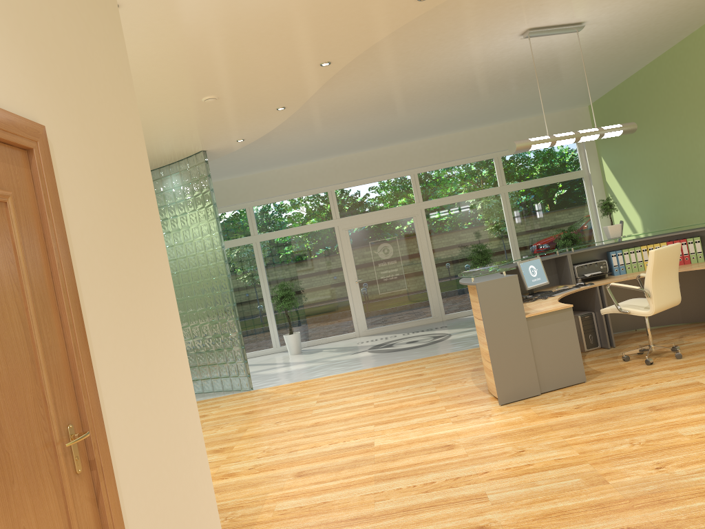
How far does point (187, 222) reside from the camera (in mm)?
8745

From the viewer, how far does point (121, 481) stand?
85.1 inches

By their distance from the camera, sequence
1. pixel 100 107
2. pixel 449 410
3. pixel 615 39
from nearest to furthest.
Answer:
pixel 100 107
pixel 449 410
pixel 615 39

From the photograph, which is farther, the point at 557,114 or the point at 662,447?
the point at 557,114

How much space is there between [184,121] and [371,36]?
2533mm

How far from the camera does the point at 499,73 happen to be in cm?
795

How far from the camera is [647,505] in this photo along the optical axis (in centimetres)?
302

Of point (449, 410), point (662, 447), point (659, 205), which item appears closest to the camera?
point (662, 447)

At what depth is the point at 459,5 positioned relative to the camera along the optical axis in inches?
213

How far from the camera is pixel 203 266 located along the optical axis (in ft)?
28.4

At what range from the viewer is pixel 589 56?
8011mm

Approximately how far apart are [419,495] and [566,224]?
9170 mm

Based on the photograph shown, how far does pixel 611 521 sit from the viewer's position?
2934mm

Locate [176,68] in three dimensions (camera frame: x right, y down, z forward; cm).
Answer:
(-148, -165, 515)

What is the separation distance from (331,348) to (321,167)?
3.47m

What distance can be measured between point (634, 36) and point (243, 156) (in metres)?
5.88

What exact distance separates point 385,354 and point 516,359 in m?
4.05

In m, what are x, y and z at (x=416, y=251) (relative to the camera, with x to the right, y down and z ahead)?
(1.25, -0.26, 11.88)

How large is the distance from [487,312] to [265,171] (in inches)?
295

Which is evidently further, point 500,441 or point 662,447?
point 500,441

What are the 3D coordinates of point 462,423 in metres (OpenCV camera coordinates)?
(0.90, 1.29, 4.98)

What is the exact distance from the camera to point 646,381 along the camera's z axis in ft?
16.8

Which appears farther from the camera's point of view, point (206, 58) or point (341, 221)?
point (341, 221)
